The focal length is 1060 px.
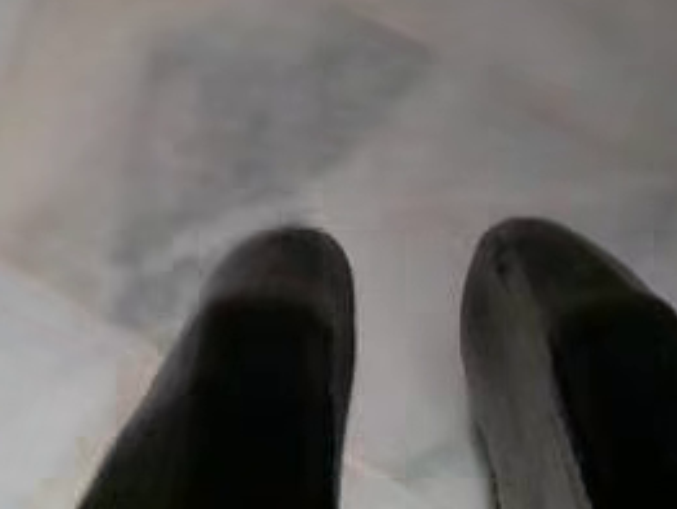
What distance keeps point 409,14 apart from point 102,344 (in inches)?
11.79

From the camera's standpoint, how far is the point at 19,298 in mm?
720

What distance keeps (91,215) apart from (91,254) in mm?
26

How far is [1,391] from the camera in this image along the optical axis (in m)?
0.721

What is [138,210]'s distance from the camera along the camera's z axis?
70.4 cm

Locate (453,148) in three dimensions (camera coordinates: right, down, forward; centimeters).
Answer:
(7.3, -6.7, 66.6)

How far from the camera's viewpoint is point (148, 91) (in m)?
0.709

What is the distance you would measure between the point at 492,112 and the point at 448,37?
0.187 ft

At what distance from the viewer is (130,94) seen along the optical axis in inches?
28.04

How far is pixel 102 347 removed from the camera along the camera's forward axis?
2.320 feet

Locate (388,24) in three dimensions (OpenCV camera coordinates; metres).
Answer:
(0.033, -0.150, 0.679)

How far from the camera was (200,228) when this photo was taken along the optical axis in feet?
2.281

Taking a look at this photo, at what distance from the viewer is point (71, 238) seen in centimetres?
71.3

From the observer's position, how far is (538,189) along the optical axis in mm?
657

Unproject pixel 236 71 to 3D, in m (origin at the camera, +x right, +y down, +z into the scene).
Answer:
(-0.068, -0.123, 0.697)
